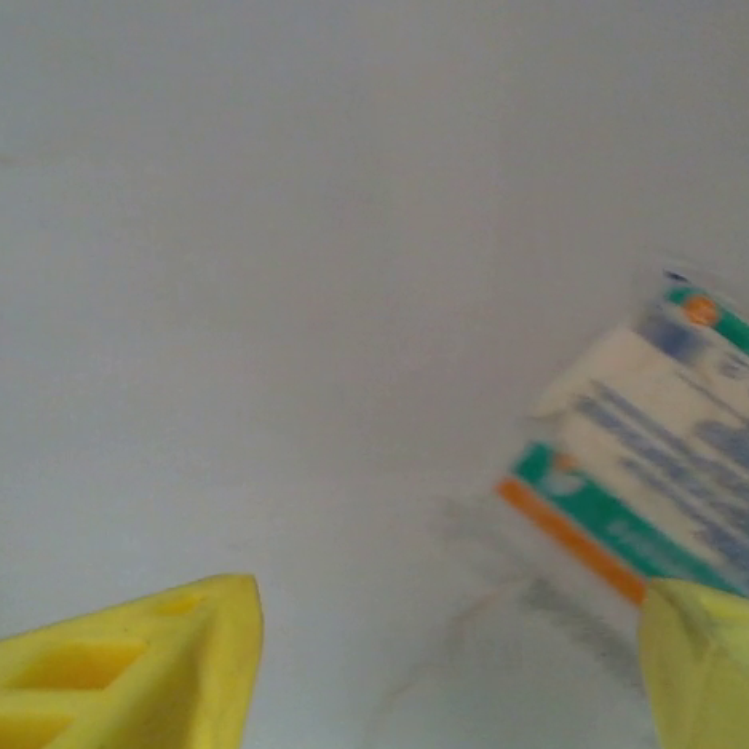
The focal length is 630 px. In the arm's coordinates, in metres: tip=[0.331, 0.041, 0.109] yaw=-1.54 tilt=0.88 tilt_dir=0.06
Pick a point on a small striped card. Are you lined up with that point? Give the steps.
Small striped card: pixel (695, 463)
Where the gripper would land if lowered straight down: (461, 631)
Error right in the picture: about 0.073 m
Error up in the picture: about 0.048 m
Picture right, in the arm's axes = (cos(yaw), sin(yaw)) = (cos(-1.54), sin(-1.54)) = (0.031, -1.000)
Picture up, in the arm's axes = (-sin(yaw), cos(yaw)) = (1.000, 0.031)
Move = error right * picture right + error up * picture up = 0.073 * (0.031, -1.000) + 0.048 * (1.000, 0.031) = (0.050, -0.072) m
New position = tip + move = (0.331, 0.041) + (0.050, -0.072) = (0.381, -0.031) m
Length of the move = sqrt(0.050^2 + (-0.072)^2) = 0.088 m
Lined up (within 0.02 m)? 0.088 >= 0.02, so no
